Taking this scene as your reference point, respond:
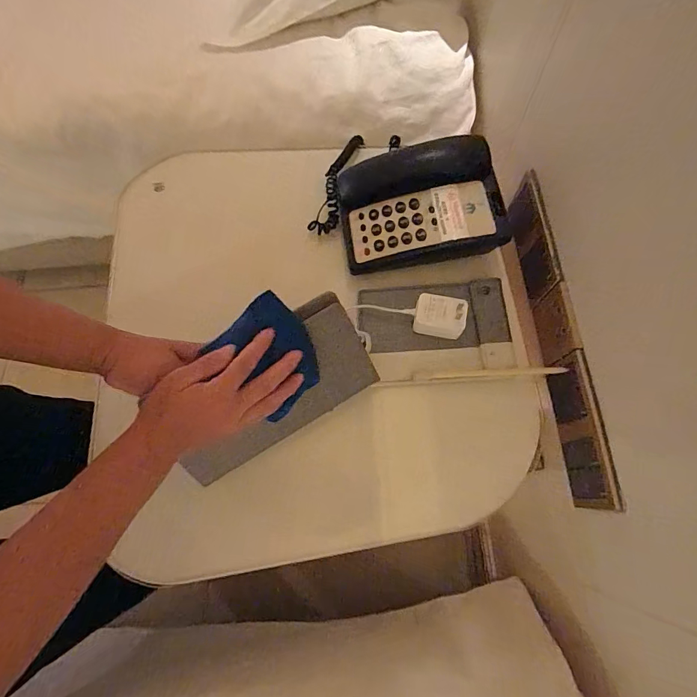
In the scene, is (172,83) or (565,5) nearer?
(565,5)

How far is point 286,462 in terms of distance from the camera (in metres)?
0.495

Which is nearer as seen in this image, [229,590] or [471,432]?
[471,432]

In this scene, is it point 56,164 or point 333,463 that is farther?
point 56,164

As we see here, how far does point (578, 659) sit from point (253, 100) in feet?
3.177

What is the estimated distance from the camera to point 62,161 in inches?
29.11

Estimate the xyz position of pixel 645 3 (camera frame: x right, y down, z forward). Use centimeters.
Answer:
(42.7, -49.6, 58.7)

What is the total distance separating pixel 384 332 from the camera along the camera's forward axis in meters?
0.516

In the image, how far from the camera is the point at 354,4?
2.283 feet

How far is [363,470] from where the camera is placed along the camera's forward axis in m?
0.490

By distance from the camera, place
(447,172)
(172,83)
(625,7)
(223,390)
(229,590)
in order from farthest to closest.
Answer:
(229,590), (172,83), (625,7), (447,172), (223,390)

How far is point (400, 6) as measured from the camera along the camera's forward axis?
72.1 centimetres

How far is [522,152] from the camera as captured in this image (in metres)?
0.817

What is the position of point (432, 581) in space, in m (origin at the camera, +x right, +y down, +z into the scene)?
(0.179, 0.495, 0.869)

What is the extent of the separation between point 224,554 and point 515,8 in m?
0.923

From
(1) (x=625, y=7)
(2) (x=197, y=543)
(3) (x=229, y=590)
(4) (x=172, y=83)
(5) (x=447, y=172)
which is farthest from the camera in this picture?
(3) (x=229, y=590)

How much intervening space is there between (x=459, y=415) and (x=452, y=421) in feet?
0.037

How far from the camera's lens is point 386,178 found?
21.71 inches

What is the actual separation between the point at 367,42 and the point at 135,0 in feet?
4.690

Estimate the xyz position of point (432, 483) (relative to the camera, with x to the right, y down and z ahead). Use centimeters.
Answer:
(9.8, 15.7, 47.4)

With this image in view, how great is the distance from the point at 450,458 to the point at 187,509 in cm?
30.8

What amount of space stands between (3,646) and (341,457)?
0.323m

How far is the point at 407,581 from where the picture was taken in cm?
88.3
